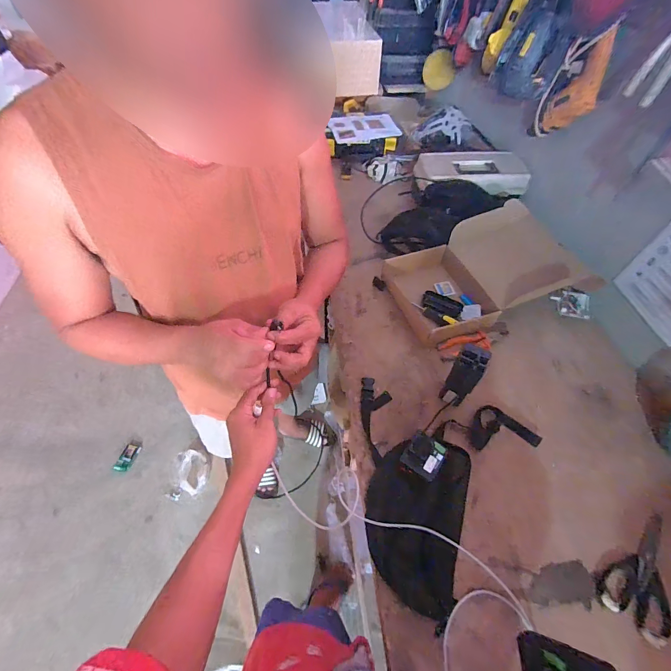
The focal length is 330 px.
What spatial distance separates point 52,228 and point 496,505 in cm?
85.0

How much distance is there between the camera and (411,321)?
0.900 meters

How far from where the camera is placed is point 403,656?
50.2 centimetres

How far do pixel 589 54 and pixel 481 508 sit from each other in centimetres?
113.4

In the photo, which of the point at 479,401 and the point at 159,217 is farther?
the point at 479,401

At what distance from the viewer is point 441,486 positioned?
0.618 meters

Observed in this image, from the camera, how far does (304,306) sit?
1.731 feet

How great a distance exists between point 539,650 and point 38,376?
6.741 ft

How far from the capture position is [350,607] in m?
1.145

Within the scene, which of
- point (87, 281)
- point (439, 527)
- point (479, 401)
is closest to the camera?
point (87, 281)

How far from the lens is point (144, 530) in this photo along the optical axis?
53.02 inches

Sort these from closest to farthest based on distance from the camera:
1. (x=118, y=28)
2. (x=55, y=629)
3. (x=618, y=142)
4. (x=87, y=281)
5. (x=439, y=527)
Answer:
(x=118, y=28) → (x=87, y=281) → (x=439, y=527) → (x=618, y=142) → (x=55, y=629)

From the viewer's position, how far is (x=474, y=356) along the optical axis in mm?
643

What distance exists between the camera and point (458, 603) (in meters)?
0.532

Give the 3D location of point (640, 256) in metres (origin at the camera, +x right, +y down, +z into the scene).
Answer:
(0.741, -0.193, 0.793)

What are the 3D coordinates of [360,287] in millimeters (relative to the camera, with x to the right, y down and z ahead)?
(73, -142, 967)

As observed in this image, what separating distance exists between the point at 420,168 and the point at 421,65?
2.982ft

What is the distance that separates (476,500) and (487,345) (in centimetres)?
37.8

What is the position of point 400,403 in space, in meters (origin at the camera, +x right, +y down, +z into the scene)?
(0.151, 0.156, 0.750)

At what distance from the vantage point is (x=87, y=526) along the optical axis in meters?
1.332

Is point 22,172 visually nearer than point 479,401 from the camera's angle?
Yes

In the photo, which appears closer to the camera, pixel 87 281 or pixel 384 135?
pixel 87 281

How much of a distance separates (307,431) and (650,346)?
121.0 cm
